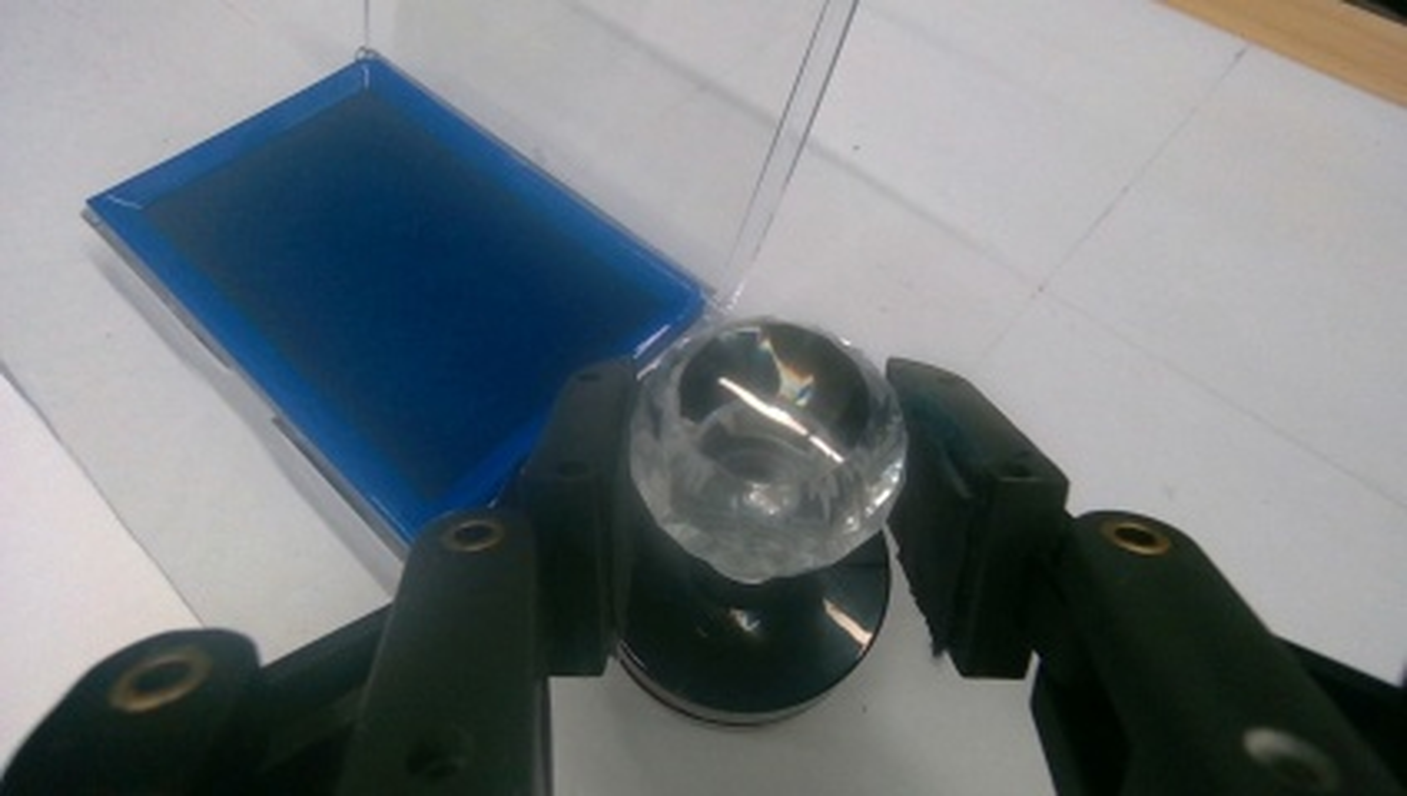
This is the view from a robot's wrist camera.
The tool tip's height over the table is 5 cm.
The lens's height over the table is 15 cm.
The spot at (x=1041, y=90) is 0 cm above the table.
